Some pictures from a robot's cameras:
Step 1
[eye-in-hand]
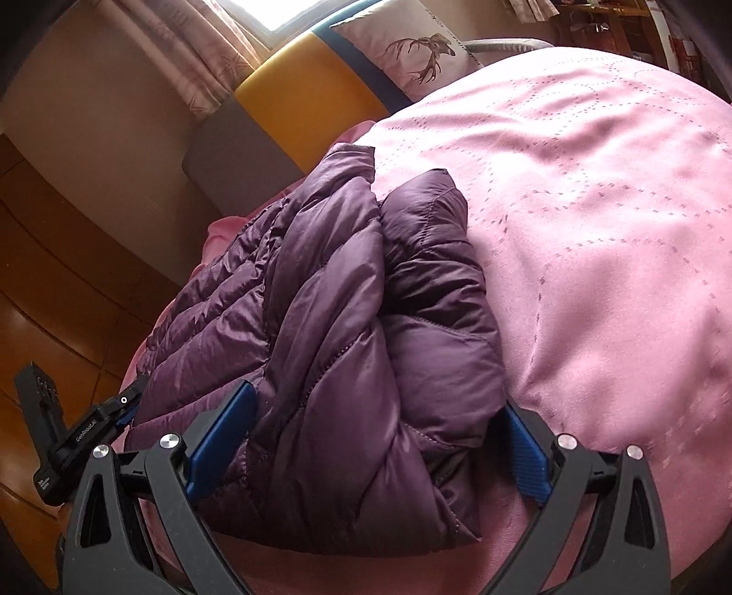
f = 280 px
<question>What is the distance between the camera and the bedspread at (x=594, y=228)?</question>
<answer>11.9 cm</answer>
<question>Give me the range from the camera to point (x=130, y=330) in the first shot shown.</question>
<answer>110.5 cm</answer>
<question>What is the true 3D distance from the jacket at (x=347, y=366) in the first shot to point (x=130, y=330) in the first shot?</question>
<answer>159.8 cm</answer>
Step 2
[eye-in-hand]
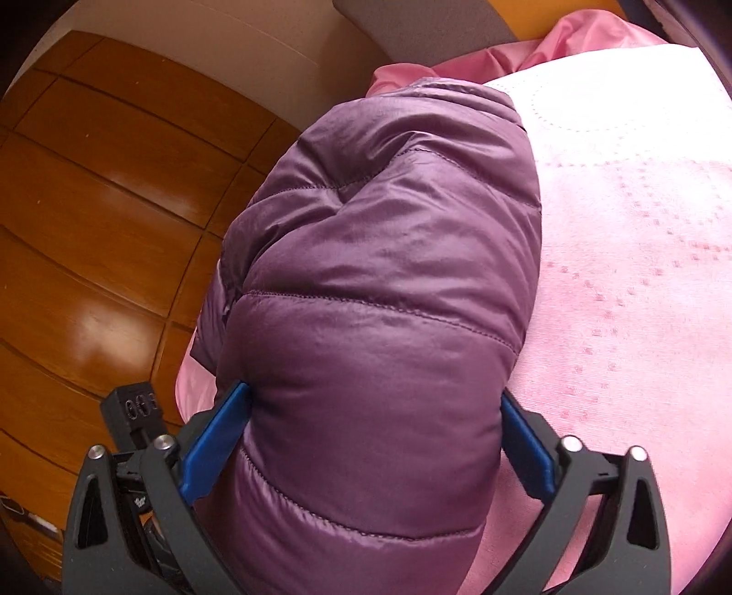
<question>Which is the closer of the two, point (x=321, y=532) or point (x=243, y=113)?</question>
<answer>Point (x=321, y=532)</answer>
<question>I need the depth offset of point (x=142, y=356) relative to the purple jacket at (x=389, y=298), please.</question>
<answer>85.9 cm</answer>
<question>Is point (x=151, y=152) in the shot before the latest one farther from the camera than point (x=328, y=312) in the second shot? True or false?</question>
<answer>True</answer>
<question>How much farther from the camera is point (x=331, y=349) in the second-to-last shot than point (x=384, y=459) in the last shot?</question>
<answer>3.1 cm</answer>
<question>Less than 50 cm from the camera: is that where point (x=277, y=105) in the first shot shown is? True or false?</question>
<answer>False</answer>
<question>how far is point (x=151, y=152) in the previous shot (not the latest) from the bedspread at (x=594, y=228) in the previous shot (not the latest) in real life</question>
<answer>164.3 cm</answer>
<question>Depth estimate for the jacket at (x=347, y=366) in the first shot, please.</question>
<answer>10.5 cm</answer>
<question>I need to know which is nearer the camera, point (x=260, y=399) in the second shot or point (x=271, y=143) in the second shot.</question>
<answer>Point (x=260, y=399) in the second shot</answer>
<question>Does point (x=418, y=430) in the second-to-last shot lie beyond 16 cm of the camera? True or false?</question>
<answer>False</answer>
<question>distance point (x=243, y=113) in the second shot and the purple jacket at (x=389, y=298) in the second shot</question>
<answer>162.8 cm</answer>
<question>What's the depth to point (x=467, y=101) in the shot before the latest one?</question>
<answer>26.9 cm</answer>
